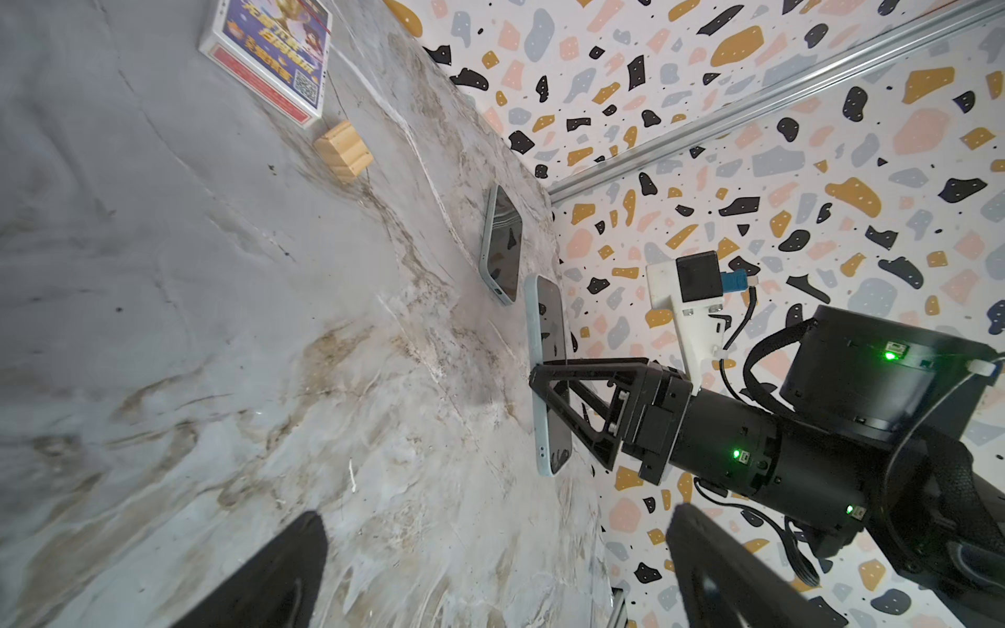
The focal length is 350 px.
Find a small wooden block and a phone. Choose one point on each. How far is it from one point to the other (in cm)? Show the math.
Small wooden block: at (340, 147), depth ≈ 24.3 cm
Phone: at (504, 223), depth ≈ 46.0 cm
Difference in the image plane ≈ 11.9 cm
Depth difference = 46.0 - 24.3 = 21.7 cm
Distance = √(difference in the image plane² + depth difference²) = √(11.9² + 21.7²) = 24.7 cm
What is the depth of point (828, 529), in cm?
20.4
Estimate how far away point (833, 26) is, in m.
0.48
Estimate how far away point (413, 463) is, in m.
0.27
